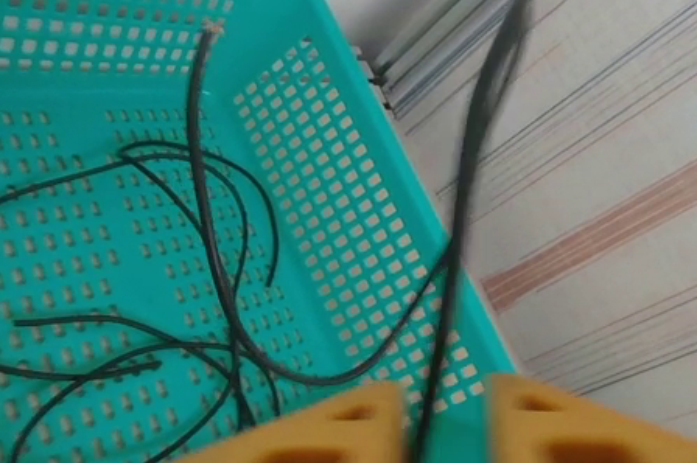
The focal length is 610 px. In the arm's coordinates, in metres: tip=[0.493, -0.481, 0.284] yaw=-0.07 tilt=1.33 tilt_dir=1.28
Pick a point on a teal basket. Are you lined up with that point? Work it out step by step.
Teal basket: pixel (77, 6)
Spot straight below the gripper: below the image
Offset right in the image ≈ -0.100 m
Offset up in the image ≈ 0.253 m
Image right, in the arm's axes = (cos(yaw), sin(yaw)) = (cos(-0.07), sin(-0.07)) = (0.998, -0.070)
Image up, in the arm's axes = (-sin(yaw), cos(yaw)) = (0.070, 0.998)
Move = offset right * image right + offset up * image up = -0.100 * (0.998, -0.070) + 0.253 * (0.070, 0.998) = (-0.082, 0.259) m
New position = tip + move = (0.493, -0.481) + (-0.082, 0.259) = (0.411, -0.222) m
Distance to move = sqrt((-0.082)^2 + 0.259^2) = 0.272 m
Lined up (within 0.02 m)? 0.272 >= 0.02, so no
